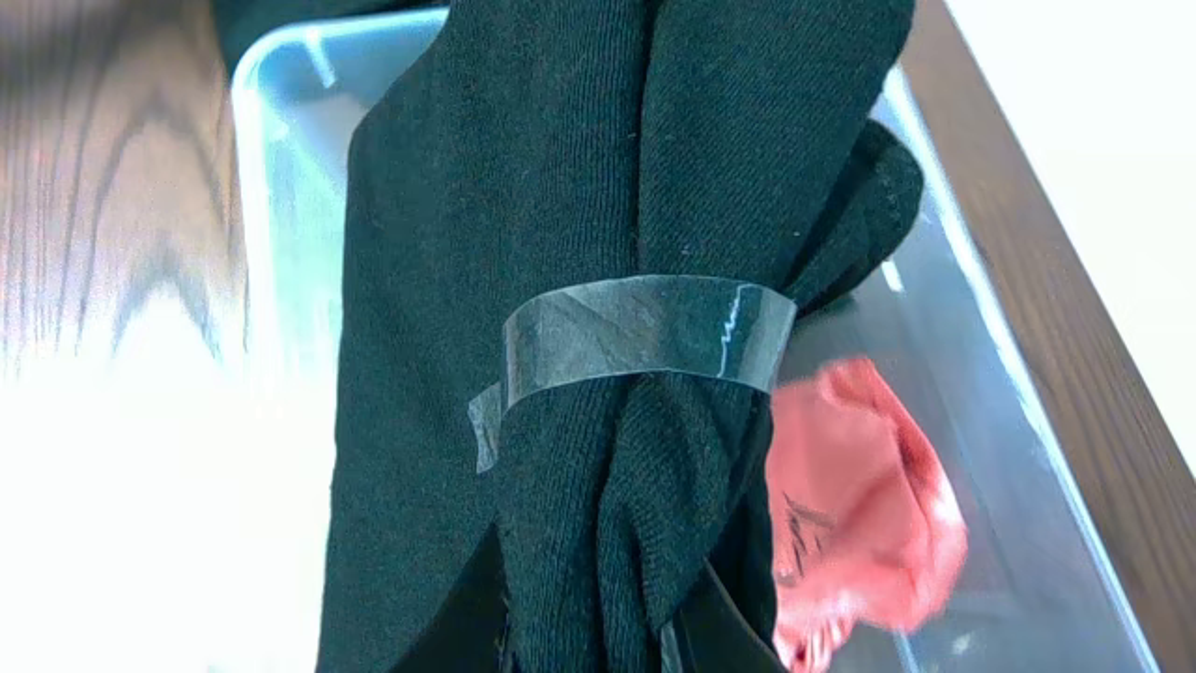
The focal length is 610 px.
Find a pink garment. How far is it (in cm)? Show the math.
Pixel: (869, 533)
Edge pixels: (859, 359), (871, 622)
Span in pixels = sqrt((871 - 859)^2 + (622 - 359)^2) = 263 px
Actual span: about 12.3 cm
Distance = focal length * actual span / span in pixels = 610 * 12.3 / 263 = 28.5 cm
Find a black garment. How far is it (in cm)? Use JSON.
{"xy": [612, 139], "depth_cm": 9.2}
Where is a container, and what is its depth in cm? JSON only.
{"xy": [1019, 636], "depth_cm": 33.1}
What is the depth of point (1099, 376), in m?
0.38
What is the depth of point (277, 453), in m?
0.33
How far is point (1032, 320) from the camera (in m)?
0.39
